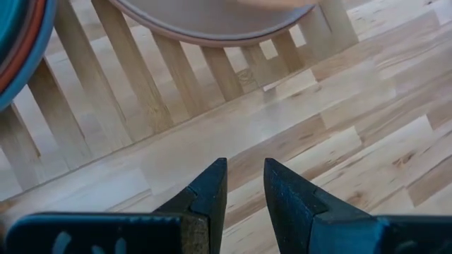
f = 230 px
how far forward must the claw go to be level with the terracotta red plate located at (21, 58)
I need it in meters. The terracotta red plate located at (21, 58) is 0.016 meters ahead.
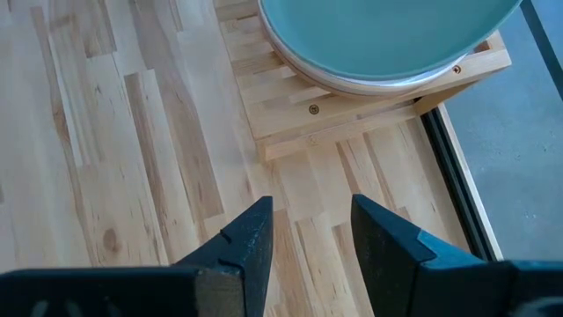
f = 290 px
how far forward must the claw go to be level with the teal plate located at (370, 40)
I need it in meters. The teal plate located at (370, 40) is 0.157 meters ahead.
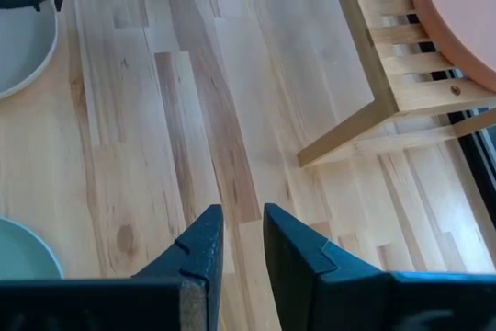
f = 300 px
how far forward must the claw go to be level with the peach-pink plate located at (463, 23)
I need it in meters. The peach-pink plate located at (463, 23) is 0.156 meters ahead.
